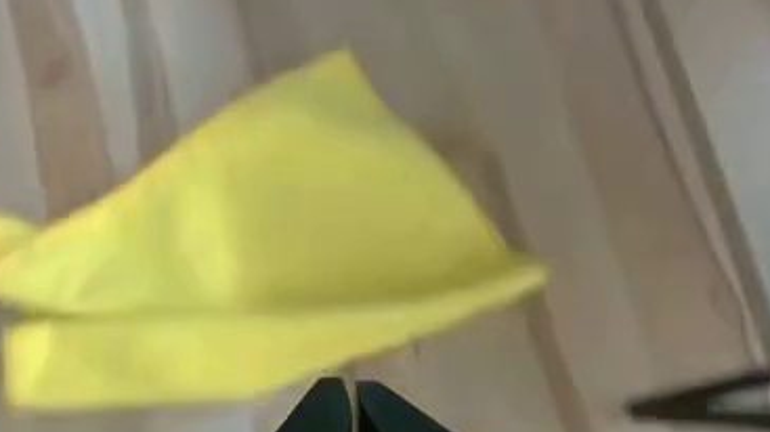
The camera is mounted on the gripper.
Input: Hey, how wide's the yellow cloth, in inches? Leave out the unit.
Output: 5.9
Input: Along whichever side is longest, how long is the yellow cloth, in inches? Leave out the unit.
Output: 10.4
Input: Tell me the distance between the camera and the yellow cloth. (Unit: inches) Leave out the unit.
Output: 15.0
